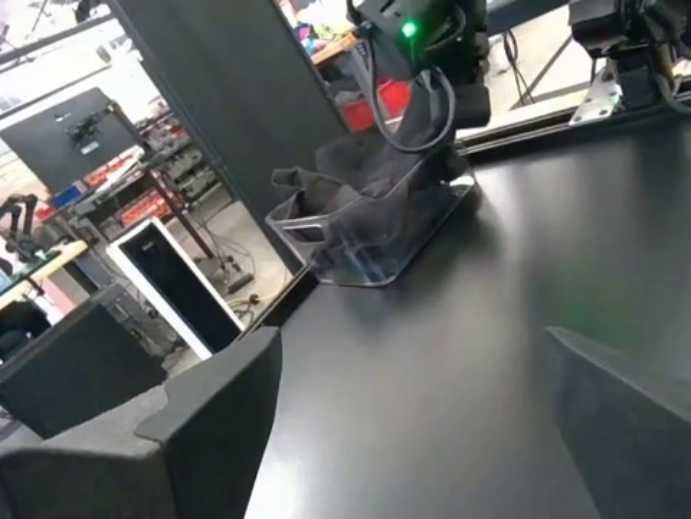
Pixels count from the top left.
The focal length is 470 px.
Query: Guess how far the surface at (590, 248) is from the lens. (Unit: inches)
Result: Somewhere near 15.4 in.
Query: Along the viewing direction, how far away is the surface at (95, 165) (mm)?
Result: 2996 mm from the camera.
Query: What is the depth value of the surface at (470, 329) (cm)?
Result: Somewhere near 38.9 cm.
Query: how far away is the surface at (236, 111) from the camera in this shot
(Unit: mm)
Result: Roughly 1718 mm from the viewpoint.
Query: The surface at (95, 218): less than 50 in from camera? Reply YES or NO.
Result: NO.
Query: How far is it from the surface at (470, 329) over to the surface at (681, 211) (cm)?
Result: Roughly 19.9 cm in a straight line.
